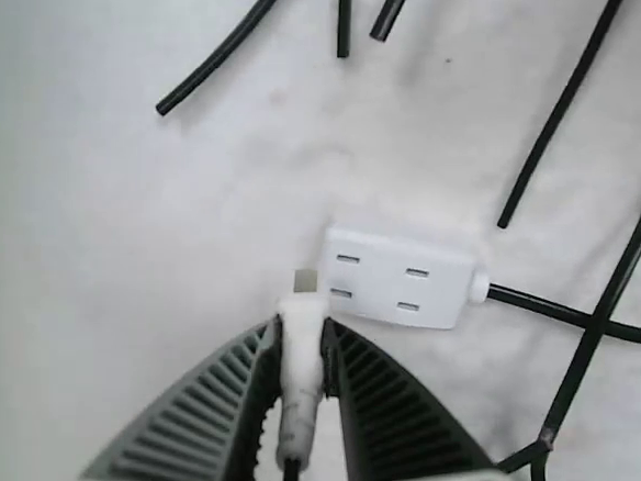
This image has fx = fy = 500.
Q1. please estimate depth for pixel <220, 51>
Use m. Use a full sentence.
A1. The camera sees pixel <220, 51> at a depth of 0.138 m.

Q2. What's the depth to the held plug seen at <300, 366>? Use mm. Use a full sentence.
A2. Seen from the camera, the held plug seen at <300, 366> lies at a depth of 120 mm.

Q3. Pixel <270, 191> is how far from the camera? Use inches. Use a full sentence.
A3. Relative to the camera, pixel <270, 191> sits at a depth of 6.1 in.

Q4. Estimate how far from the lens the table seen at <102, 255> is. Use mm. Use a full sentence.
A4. Along the camera's viewing axis, the table seen at <102, 255> is 165 mm out.

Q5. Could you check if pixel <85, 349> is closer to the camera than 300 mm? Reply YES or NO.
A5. YES

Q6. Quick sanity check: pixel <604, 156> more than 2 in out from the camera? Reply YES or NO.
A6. YES

